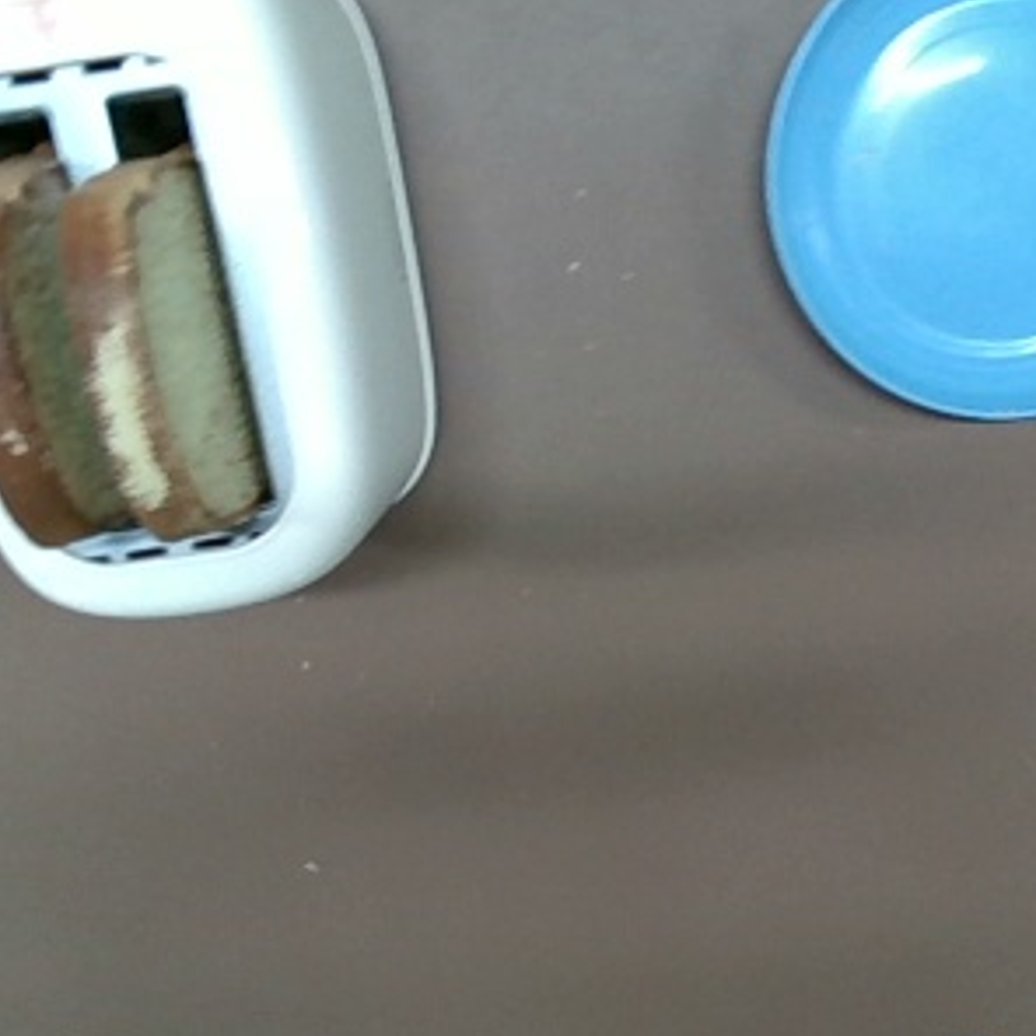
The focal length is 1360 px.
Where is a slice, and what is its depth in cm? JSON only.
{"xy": [145, 285], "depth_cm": 35.6}
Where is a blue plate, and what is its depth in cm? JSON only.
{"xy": [1016, 162], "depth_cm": 55.0}
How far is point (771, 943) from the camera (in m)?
0.652
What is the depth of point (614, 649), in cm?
61.2
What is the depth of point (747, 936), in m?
0.650
